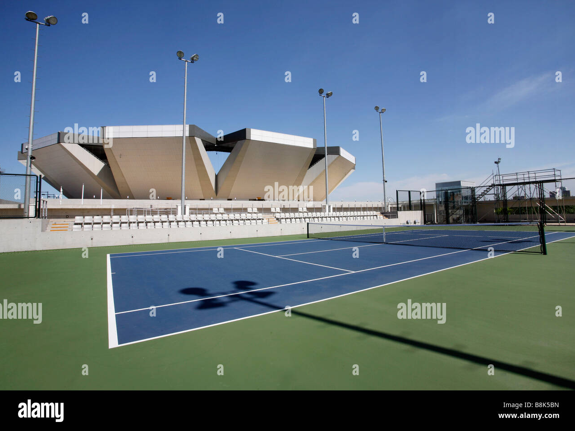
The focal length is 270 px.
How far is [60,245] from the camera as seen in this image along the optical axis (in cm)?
1624

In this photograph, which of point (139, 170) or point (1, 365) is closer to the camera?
point (1, 365)

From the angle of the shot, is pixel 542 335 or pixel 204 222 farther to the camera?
pixel 204 222

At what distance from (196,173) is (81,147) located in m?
15.4

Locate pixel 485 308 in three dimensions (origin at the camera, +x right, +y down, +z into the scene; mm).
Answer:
(3777, 1765, 5220)

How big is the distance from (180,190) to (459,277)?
39139 millimetres

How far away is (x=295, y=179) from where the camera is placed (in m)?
47.6

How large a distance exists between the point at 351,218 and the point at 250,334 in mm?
29352

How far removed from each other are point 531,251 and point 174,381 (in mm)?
14957

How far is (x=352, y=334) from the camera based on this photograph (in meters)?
4.18

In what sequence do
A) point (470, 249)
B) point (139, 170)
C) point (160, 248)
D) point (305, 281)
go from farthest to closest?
1. point (139, 170)
2. point (160, 248)
3. point (470, 249)
4. point (305, 281)

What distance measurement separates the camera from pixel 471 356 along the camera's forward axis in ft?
11.3

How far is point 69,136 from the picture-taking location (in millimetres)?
35141

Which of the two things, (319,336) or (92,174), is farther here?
(92,174)

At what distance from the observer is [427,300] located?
5.72m

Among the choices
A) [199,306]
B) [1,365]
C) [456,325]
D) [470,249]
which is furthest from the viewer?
[470,249]

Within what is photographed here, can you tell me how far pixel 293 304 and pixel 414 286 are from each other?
3.21 metres

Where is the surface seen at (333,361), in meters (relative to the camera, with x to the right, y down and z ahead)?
(0.56, 1.80, 3.39)

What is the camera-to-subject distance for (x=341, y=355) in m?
3.53

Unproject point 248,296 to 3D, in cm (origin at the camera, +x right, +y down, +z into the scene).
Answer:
(-91, 186, 634)

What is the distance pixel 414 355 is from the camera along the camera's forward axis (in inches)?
138

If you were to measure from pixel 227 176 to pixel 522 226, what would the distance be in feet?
117

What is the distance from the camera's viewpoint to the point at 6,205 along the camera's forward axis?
16.5m
